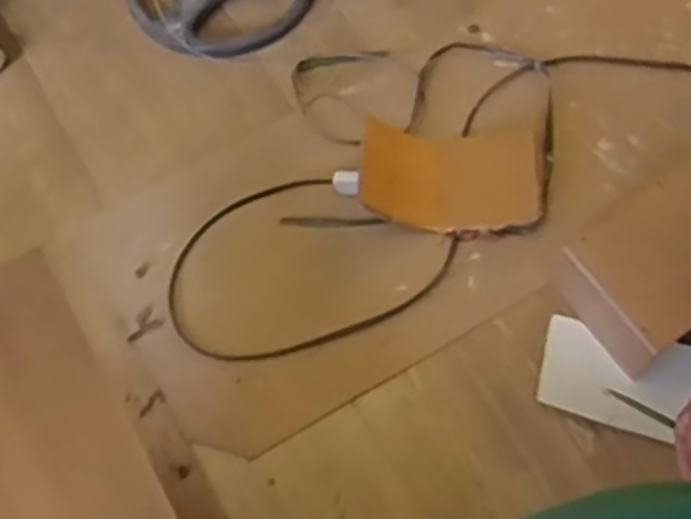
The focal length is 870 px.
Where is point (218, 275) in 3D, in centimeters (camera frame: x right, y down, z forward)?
(-22.8, 2.8, 158.1)

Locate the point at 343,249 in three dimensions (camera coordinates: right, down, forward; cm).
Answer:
(-0.4, -1.7, 153.6)

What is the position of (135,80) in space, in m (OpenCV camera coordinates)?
(-0.401, -0.342, 1.687)

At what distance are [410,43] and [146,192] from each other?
580mm

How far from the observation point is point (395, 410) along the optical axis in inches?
56.88

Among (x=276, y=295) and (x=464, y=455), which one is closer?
(x=464, y=455)

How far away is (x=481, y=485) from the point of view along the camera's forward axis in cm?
138.0

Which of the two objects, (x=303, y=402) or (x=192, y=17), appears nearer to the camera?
(x=303, y=402)

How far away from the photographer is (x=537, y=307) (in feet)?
4.908

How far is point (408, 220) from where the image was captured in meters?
1.514

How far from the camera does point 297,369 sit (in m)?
1.494

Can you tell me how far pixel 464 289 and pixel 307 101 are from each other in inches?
18.68

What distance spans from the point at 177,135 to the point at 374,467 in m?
0.720

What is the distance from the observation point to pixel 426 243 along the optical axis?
4.982 ft

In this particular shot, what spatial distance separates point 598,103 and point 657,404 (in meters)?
0.558

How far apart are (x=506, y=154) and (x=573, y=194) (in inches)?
5.43

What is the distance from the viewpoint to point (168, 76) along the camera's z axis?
66.24 inches

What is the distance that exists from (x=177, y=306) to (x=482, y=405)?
572mm

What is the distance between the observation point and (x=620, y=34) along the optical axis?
5.396 feet

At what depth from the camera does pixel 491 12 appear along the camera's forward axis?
1664 millimetres

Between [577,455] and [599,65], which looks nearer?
[577,455]
